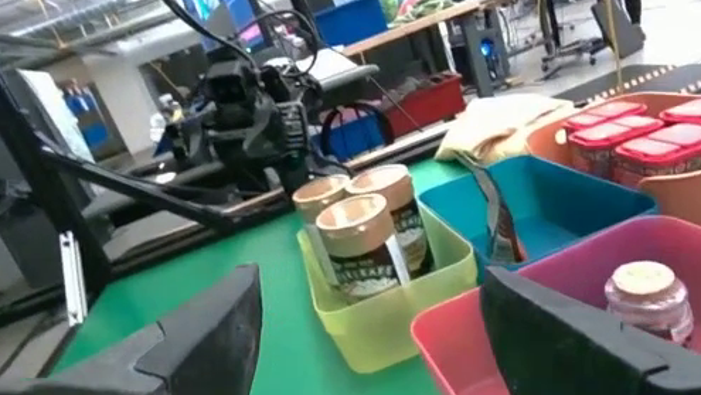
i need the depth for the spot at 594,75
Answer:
About 4.31 m
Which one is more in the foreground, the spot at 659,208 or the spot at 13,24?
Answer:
The spot at 659,208
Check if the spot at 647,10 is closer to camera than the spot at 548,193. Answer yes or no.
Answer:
No
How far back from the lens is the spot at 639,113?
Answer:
About 0.44 m
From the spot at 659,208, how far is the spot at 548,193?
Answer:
About 0.14 m
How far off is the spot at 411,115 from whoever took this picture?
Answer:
About 3.03 m
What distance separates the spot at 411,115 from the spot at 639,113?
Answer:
About 2.63 m
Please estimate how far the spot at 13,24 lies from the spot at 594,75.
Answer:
About 5.40 m
